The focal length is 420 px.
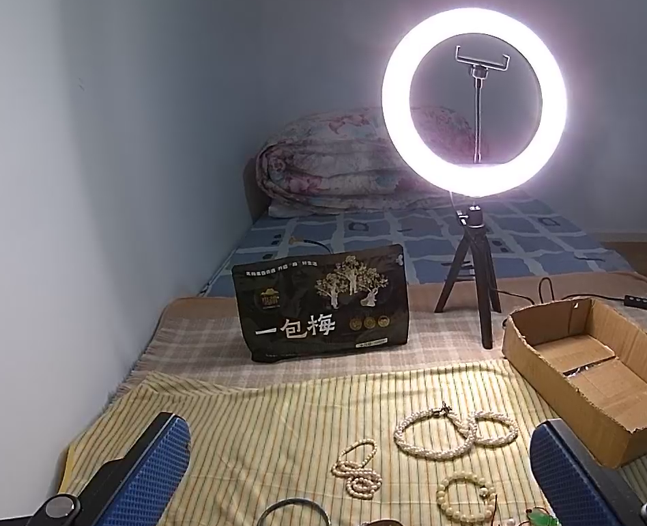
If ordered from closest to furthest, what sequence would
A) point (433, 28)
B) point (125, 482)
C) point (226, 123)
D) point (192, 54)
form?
point (125, 482), point (433, 28), point (192, 54), point (226, 123)

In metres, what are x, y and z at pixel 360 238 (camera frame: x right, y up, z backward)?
(0.098, 0.067, -1.118)

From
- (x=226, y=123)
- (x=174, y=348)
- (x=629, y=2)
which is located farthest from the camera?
(x=629, y=2)

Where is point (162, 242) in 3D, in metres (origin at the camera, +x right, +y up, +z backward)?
(-0.307, 0.042, -0.765)

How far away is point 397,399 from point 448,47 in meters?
0.453

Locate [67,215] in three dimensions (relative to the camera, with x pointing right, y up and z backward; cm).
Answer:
(-33.9, 6.9, -48.3)

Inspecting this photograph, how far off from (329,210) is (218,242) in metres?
0.424

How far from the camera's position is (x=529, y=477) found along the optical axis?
0.342 meters

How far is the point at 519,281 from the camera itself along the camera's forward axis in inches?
29.70

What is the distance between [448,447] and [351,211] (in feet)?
3.347

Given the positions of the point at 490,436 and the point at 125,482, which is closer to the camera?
the point at 125,482

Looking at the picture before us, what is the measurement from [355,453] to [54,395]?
1.203 feet

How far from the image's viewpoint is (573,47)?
4.912 ft

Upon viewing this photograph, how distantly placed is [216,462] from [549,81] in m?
0.632

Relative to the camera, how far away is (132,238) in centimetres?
65.7

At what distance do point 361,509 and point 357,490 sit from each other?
25 mm

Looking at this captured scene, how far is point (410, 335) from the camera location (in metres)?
0.625

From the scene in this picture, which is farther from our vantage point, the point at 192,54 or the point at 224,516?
the point at 192,54

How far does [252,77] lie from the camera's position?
1.453 meters

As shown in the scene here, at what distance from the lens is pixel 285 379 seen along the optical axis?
55.0 centimetres

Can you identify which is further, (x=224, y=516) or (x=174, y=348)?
(x=174, y=348)

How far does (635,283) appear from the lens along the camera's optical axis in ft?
2.282

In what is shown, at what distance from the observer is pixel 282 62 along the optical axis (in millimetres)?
1652
